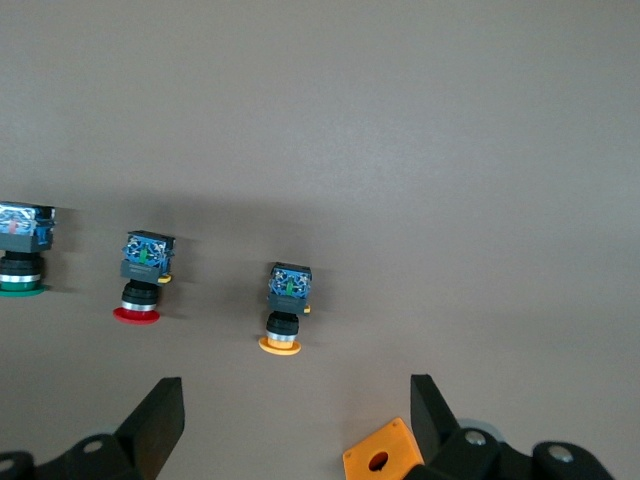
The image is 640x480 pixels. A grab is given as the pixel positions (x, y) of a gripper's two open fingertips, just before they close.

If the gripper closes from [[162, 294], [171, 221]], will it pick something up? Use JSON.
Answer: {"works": true}

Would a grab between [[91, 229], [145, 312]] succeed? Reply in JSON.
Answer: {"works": false, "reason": "slips"}

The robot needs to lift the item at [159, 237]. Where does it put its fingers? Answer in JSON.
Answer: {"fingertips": [[119, 253], [184, 258]]}

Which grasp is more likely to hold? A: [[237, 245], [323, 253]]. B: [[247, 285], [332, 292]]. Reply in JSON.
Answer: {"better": "B", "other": "misses"}

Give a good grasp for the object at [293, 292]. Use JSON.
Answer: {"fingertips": [[259, 284], [321, 287]]}

